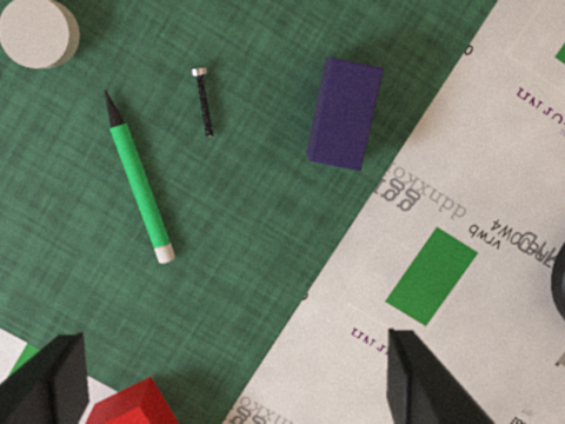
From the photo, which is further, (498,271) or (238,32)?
(498,271)

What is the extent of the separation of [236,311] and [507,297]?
18.1cm

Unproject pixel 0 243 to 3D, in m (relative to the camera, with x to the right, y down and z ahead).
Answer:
(-0.182, 0.020, 0.451)

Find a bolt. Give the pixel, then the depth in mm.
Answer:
(203, 98), 426 mm

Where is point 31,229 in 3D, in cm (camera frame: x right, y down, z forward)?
(-16.2, 1.1, 44.9)

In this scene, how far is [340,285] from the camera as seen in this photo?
1.520ft

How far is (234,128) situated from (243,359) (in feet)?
0.510

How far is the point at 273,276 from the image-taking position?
460mm

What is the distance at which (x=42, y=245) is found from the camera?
17.78 inches

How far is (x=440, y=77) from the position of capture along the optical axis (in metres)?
0.434

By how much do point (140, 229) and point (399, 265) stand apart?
170 mm

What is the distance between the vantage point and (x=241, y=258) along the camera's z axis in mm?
457

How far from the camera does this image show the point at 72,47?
414mm

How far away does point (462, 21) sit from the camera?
427mm

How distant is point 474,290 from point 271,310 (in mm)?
136

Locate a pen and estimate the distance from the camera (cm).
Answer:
(139, 184), 43.4 cm

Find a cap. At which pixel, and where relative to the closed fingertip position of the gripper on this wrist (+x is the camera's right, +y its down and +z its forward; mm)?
(38, 33), offset (-130, -136, 246)

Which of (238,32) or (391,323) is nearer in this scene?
(238,32)

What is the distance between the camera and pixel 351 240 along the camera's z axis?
0.457 meters

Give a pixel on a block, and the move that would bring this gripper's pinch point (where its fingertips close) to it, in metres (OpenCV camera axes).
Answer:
(344, 113), offset (0.045, -0.089, 0.245)
